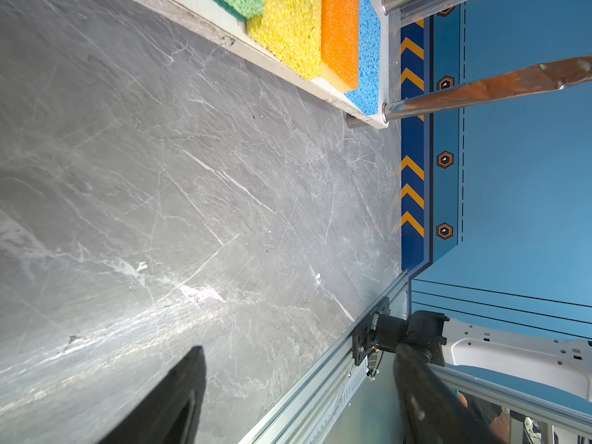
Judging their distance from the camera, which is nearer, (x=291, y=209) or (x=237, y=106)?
(x=237, y=106)

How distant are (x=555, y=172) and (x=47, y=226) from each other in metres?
0.904

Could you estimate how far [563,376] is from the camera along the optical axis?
0.340 metres

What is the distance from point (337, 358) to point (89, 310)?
388 millimetres

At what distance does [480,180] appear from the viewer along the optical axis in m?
0.677

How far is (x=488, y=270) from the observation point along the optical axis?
2.267ft

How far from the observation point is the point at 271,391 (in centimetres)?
30.7

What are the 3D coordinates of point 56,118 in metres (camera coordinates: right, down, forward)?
(-0.141, -0.057, 0.149)

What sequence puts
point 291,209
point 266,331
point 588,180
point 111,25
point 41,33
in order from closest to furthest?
point 41,33 < point 111,25 < point 266,331 < point 291,209 < point 588,180

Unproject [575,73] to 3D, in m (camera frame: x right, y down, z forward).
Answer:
(0.319, -0.158, 0.275)

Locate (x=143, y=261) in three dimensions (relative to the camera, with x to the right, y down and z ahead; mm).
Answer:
(-113, 27, 188)

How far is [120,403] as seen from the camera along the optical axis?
0.180 m

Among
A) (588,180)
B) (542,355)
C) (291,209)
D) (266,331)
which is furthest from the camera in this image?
(588,180)

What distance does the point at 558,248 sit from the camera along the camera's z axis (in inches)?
23.89

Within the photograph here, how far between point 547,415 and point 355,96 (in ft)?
2.865

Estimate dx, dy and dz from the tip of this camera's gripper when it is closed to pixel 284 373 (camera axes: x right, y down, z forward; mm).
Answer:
(-15, 133, 231)

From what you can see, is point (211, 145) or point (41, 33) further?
point (211, 145)

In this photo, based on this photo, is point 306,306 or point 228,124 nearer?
point 228,124

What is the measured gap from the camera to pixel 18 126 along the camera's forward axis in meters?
0.138

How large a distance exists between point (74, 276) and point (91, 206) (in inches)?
1.66

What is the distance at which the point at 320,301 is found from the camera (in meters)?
0.391

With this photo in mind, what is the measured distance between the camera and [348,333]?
0.475 m

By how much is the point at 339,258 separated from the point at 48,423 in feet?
1.199

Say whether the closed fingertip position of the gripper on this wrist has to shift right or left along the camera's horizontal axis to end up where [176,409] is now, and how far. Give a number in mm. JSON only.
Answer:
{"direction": "left", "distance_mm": 35}

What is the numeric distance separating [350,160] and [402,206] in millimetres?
426

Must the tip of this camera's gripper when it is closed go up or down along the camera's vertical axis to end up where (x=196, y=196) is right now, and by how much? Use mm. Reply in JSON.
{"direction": "up", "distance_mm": 70}

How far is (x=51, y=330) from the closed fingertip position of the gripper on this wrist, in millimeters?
156
